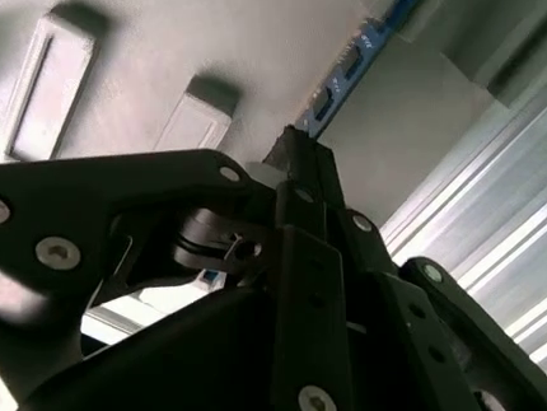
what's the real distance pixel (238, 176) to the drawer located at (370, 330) not in frame
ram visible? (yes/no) yes
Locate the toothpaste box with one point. not in frame
